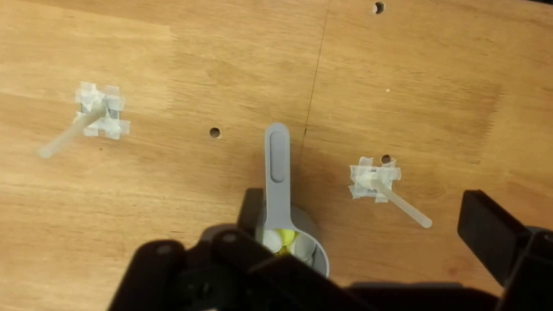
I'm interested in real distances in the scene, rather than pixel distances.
The point at x=64, y=59 is how far from the point at x=399, y=111? No need to be exact.
29 cm

Estimate depth: the point at x=297, y=178. No need to be exact.
35 cm

Depth to the point at x=105, y=5, please. No need to be exact.
30 cm

